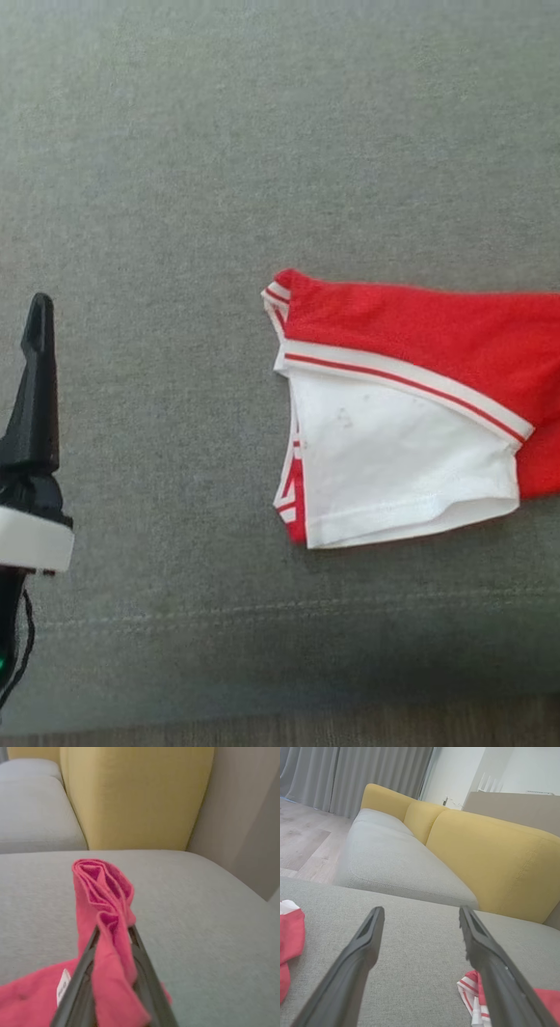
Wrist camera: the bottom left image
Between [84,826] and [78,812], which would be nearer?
[84,826]

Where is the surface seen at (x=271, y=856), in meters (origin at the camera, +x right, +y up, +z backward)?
(0.341, 0.079, -0.557)

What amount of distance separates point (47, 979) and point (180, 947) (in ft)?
0.50

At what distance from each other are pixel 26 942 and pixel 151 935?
0.14m

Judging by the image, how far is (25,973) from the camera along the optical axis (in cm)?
16.2

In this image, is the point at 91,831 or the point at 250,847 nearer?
the point at 250,847

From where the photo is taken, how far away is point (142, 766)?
46.1 cm

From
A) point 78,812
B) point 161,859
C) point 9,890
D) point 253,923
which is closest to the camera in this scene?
point 9,890

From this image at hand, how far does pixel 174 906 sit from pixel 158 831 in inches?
13.18

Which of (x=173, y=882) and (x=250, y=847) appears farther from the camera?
(x=250, y=847)

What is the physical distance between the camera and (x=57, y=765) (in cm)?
194.8

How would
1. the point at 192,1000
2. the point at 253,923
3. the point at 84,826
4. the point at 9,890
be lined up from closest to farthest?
1. the point at 192,1000
2. the point at 9,890
3. the point at 253,923
4. the point at 84,826

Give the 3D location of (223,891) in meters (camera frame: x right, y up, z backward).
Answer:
(0.147, -0.008, -0.368)

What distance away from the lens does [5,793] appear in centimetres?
71.8

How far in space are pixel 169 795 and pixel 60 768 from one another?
1.75m

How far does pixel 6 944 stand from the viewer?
179 mm

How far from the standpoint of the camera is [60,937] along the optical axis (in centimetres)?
20.2

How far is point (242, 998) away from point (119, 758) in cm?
48.8

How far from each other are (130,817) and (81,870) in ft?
1.48

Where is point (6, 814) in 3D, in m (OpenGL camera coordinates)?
(-0.398, 0.219, -0.540)

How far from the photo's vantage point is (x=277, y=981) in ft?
0.74

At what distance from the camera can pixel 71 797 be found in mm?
904

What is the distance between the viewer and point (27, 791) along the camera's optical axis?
78.3 cm
